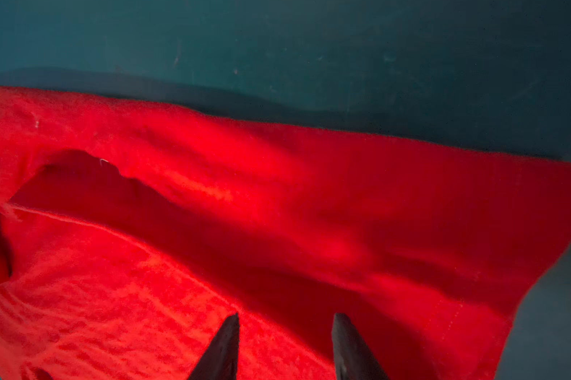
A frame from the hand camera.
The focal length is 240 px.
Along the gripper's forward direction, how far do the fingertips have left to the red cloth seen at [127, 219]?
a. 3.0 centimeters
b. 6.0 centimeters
b
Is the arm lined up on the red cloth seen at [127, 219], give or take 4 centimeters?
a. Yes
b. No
b
